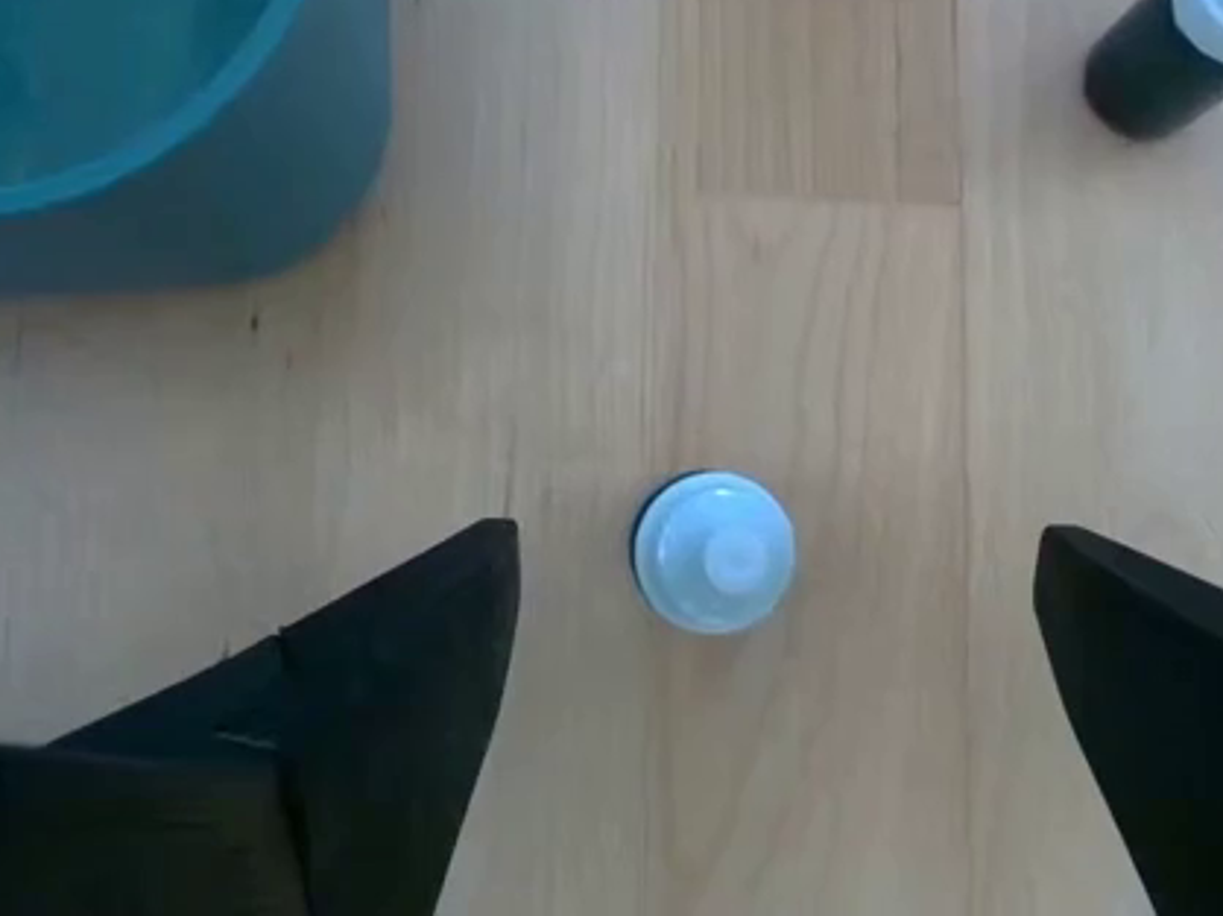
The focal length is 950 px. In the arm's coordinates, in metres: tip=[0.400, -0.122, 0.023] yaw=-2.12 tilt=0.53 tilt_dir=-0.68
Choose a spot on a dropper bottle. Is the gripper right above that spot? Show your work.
Dropper bottle: at (709, 557)
Going straight down, the gripper lands at: (775, 563)
Offset right in the picture: about -0.009 m
Offset up in the picture: about 0.001 m
Picture right, in the arm's axes = (cos(yaw), sin(yaw)) = (cos(-2.12), sin(-2.12)) = (-0.522, -0.853)
Picture up, in the arm's axes = (-sin(yaw), cos(yaw)) = (0.853, -0.522)
Move = offset right * picture right + offset up * picture up = -0.009 * (-0.522, -0.853) + 0.001 * (0.853, -0.522) = (0.006, 0.007) m
Target = tip + move = (0.400, -0.122) + (0.006, 0.007) = (0.406, -0.115) m
Length of the move = sqrt(0.006^2 + 0.007^2) = 0.009 m
Lined up (within 0.02 m)? 0.009 < 0.02, so yes
